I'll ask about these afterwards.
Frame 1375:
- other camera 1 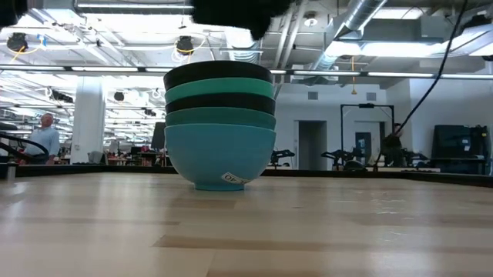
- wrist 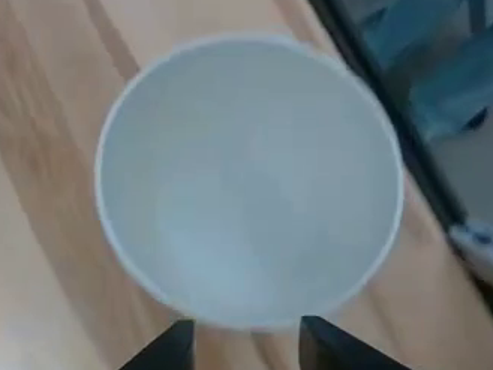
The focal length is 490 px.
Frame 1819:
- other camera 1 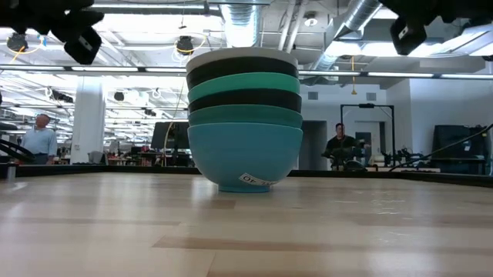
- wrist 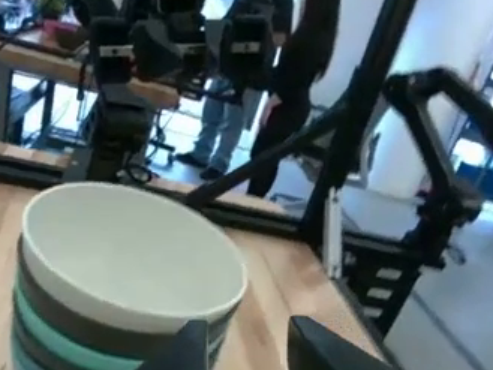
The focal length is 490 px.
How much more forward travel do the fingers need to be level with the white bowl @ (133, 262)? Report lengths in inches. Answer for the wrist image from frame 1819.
The white bowl @ (133, 262) is 9.9 in ahead.
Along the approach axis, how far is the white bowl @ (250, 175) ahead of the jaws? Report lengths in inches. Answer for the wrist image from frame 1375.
It's 8.3 in.
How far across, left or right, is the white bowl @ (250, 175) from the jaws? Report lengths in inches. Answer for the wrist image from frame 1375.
Roughly 0.8 in right for the white bowl @ (250, 175).
